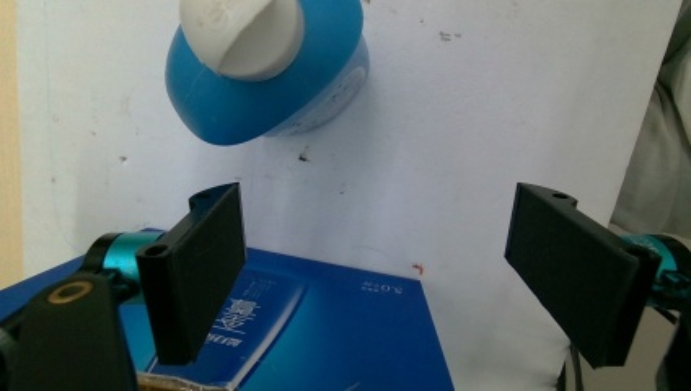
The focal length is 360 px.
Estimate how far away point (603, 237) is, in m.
0.072
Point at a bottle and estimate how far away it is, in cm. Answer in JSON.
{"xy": [268, 67], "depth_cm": 10.3}
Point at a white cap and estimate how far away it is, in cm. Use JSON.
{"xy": [243, 33], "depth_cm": 9.2}
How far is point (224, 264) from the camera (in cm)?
9.2
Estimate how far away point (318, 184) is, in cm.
29.5
